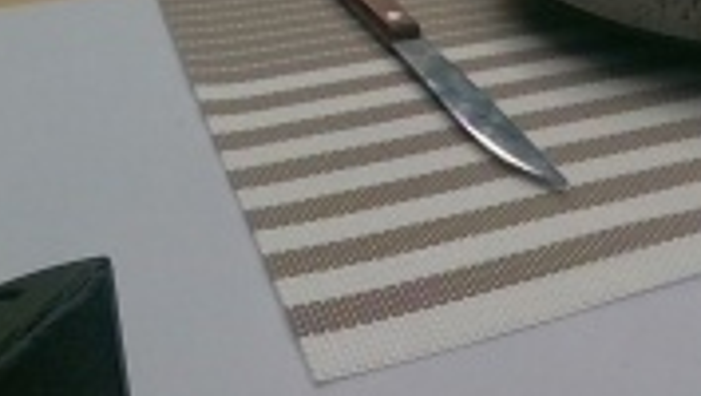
Find the distance between the point at (53, 231) and the camera. [cm]
=> 24.5 cm
Find the distance between the point at (394, 124) and the camera. [cm]
=> 27.8 cm
Find the distance between the point at (41, 176) and the camera. [cm]
=> 26.8 cm
Find the distance between the point at (124, 235) and the camera. [cm]
=> 23.9 cm
